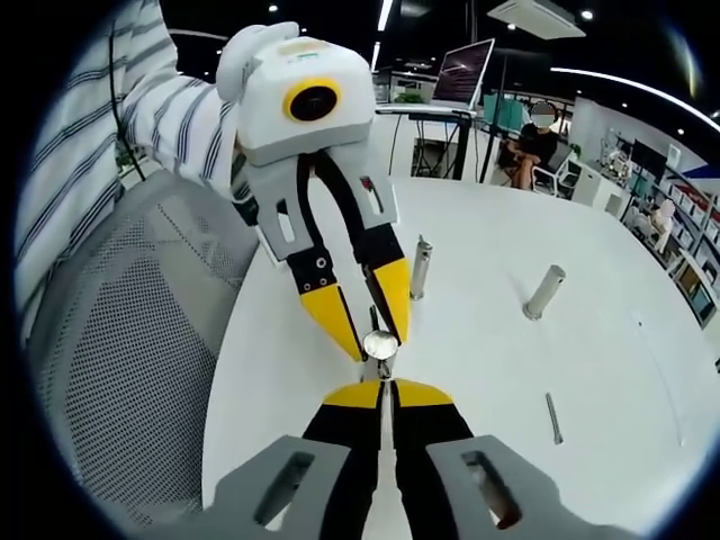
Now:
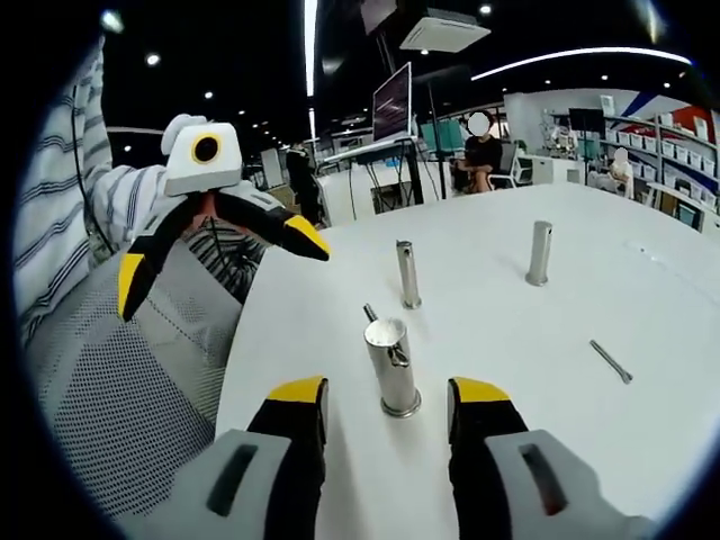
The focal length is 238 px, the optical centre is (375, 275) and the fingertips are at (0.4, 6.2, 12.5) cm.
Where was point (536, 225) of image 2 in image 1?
[551, 268]
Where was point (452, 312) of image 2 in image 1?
[447, 317]
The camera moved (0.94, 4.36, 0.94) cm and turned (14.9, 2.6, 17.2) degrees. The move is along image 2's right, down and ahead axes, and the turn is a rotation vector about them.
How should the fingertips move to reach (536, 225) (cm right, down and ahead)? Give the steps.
Match in image 1: (551, 268)
Lens distortion: significant, but it mostly cancels in the depth
With the camera's turn undone = (551, 268) rotated by (-14.9, -2.6, -17.2) degrees = (534, 280)
Shift in y = 280 - 225 = 55 px
Pixels from centre = 280 - 275 = 5 px
Depth = (focal length * move down - pixels from centre * move ahead) / shift = (238 * 4.36 - 5 * 0.94) / 55 = (1037.68 - 4.7) / 55 = 1032.98 / 55 = 18.8 cm
Right of the camera ~ 15.4 cm
Down from the camera ~ -4.8 cm
Offset = (right, down, depth) - fingertips = (15.4, -4.8, 18.8) - (0.4, 6.2, 12.5) = (15.0, -11.0, 6.3) cm
Between the fingers? no
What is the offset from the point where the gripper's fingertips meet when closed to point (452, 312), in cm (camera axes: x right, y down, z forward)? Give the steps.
Match in image 1: (447, 317)
Lens distortion: small
With the camera's turn undone = (447, 317) rotated by (-14.9, -2.6, -17.2) degrees = (459, 359)
Shift in y = 359 - 312 = 47 px
Pixels from centre = 359 - 275 = 84 px
Depth = (focal length * move down - pixels from centre * move ahead) / shift = (238 * 4.36 - 84 * 0.94) / 47 = (1037.68 - 78.96) / 47 = 958.72 / 47 = 20.4 cm
Right of the camera ~ 6.9 cm
Down from the camera ~ 3.3 cm
Offset = (right, down, depth) - fingertips = (6.9, 3.3, 20.4) - (0.4, 6.2, 12.5) = (6.5, -2.9, 7.9) cm
Between the fingers? no
